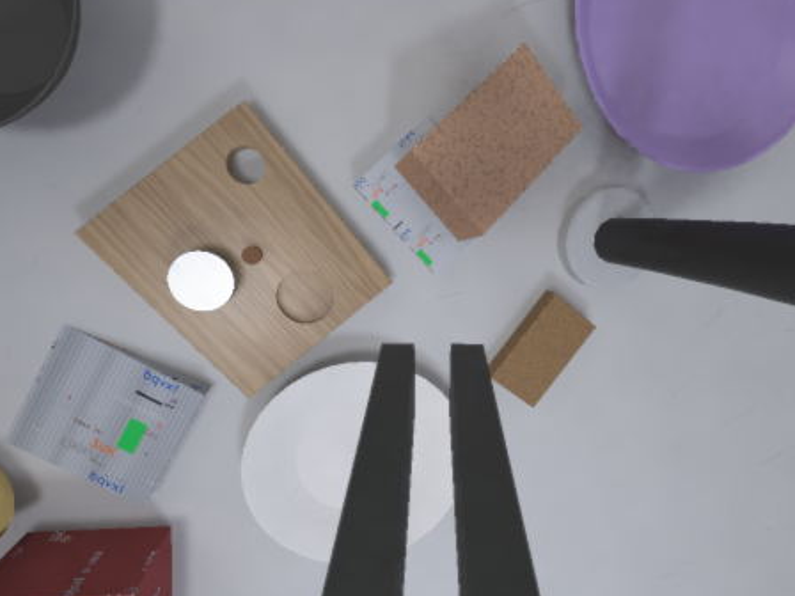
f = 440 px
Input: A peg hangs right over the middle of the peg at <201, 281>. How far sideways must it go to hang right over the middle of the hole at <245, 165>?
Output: 3 in
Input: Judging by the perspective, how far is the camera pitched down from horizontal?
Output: 77°
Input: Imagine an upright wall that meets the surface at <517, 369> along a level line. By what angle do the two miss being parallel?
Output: 90°
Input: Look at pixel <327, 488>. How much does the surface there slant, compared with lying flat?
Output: 0°
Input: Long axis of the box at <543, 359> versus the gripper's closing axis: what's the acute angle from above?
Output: 53°
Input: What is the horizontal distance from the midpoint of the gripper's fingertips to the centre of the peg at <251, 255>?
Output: 3 in
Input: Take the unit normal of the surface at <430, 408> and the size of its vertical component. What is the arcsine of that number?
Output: 64°
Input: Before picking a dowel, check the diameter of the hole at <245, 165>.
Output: 1 in
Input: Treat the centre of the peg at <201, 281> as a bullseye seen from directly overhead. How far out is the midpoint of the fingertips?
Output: 5 in
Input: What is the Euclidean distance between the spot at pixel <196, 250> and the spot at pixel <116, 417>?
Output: 6 in
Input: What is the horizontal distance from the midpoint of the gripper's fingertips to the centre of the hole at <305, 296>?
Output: 2 in
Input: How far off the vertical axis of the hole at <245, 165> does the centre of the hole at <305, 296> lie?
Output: 4 in
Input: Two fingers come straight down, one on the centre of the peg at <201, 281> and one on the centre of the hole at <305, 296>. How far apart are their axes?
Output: 3 in
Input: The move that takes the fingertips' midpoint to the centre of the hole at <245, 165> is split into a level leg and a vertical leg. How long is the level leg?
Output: 4 in
